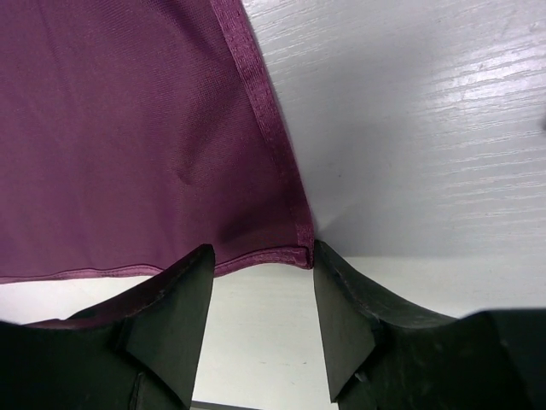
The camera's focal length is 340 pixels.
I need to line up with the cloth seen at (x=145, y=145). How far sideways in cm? 4.7 cm to the left.
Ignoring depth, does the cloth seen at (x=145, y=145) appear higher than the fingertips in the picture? Yes.
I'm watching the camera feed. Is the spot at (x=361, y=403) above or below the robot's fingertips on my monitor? Below.
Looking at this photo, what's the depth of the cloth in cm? 13.7 cm.
